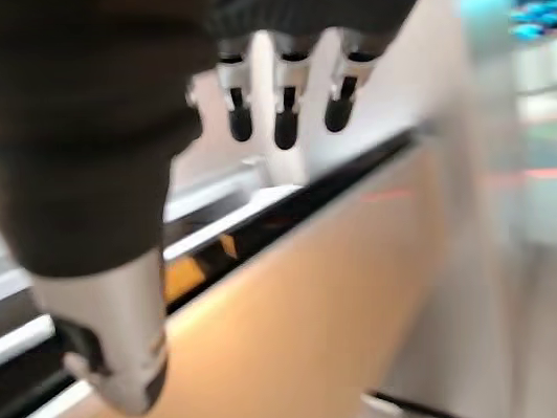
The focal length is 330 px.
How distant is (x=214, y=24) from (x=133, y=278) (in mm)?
53

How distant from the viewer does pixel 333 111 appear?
0.587ft

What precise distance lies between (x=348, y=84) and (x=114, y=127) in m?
0.109

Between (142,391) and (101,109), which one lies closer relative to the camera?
(101,109)

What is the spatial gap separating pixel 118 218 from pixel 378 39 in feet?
0.230

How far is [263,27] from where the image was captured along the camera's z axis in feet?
0.229

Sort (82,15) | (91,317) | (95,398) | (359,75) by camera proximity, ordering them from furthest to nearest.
(95,398)
(359,75)
(91,317)
(82,15)

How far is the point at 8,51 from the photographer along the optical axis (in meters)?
0.039

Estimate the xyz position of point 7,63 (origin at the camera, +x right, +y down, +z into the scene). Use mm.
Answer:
(-35, -19, 40)

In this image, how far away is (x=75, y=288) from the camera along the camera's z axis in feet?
0.200

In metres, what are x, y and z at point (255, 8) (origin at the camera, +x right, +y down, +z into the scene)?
(-0.004, -0.037, 0.062)

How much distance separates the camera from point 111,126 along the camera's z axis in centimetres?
4.9

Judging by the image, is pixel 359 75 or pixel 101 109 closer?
pixel 101 109

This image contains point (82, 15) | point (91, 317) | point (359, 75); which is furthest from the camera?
point (359, 75)

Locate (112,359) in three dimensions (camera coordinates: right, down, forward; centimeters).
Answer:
(-5.6, 5.1, 10.5)

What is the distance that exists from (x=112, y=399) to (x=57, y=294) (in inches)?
3.10

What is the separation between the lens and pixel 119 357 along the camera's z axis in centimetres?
10.6

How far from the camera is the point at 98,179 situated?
51 mm

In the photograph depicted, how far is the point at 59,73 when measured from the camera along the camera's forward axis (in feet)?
0.136

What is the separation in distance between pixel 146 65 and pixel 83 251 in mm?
34

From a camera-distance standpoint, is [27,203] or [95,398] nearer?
[27,203]

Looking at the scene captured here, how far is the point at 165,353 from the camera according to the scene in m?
0.124

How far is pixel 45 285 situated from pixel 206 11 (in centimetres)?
5.8
